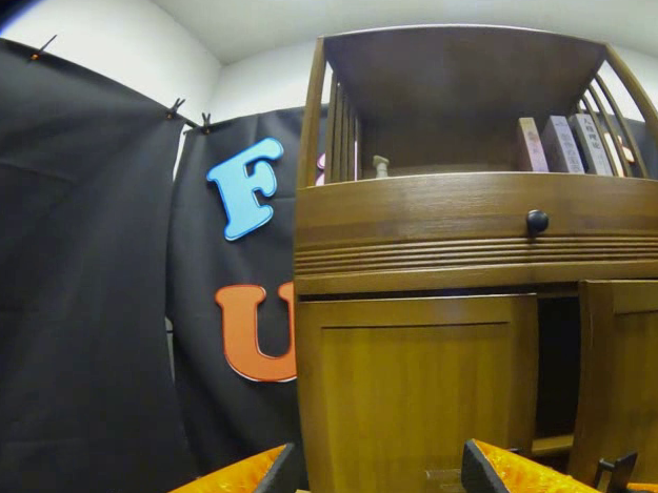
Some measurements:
Question: what depth is the cabinet near (502, 221) at
A) 842 mm B) 328 mm C) 526 mm D) 1349 mm
Answer: B

Question: How far does the cabinet near (502, 221) sit from the spot at pixel (153, 364)?
A) 179 mm B) 863 mm C) 1892 mm D) 394 mm
Answer: B

Question: What distance separates the spot at pixel (623, 260) from the camera?
A) 434 mm B) 169 mm C) 271 mm D) 106 mm
Answer: C

Question: Is the spot at pixel (153, 364) nearer than 1600 mm to the camera or not?
A) No B) Yes
Answer: B

Question: Quick one: the spot at pixel (350, 355) or the spot at pixel (590, 319), which is farther out from the camera?
A) the spot at pixel (350, 355) B) the spot at pixel (590, 319)
Answer: A

Question: Measured from the camera, is the spot at pixel (451, 375) farther than the spot at pixel (371, 93)?
A) Yes B) No
Answer: B

Question: What distance separates the spot at pixel (381, 364) from the camera?
A) 328 mm B) 224 mm C) 480 mm D) 704 mm
Answer: A

